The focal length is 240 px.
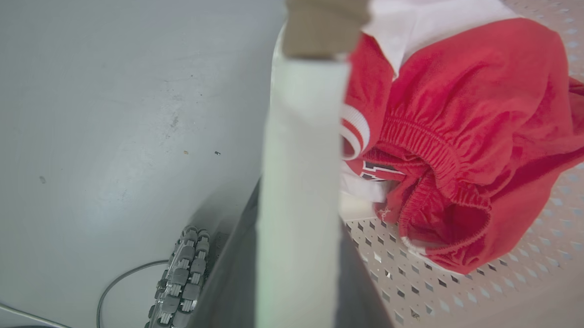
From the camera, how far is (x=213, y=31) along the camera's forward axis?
1.110 feet

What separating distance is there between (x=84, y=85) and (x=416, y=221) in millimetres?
468

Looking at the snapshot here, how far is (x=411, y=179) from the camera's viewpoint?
0.252 meters

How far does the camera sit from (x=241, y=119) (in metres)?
0.379

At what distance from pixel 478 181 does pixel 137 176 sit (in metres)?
0.457

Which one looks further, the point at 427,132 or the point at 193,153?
the point at 193,153

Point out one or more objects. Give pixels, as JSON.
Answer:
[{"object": "white handle", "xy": [298, 182]}]

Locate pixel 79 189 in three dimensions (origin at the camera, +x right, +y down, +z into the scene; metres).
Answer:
(-0.334, 0.041, 0.379)

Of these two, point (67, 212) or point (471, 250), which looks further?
point (67, 212)

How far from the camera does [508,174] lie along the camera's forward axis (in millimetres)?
223

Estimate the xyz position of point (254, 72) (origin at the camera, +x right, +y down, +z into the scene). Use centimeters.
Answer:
(-5.6, -14.0, 36.5)

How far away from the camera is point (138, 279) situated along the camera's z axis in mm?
449

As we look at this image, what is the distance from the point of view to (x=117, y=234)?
41.3 cm

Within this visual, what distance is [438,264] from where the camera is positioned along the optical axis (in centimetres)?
24.5

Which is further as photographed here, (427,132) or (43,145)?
(43,145)

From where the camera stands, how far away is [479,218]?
0.232 meters

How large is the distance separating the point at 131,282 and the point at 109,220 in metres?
0.132

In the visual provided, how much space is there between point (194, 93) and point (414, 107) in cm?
30.2
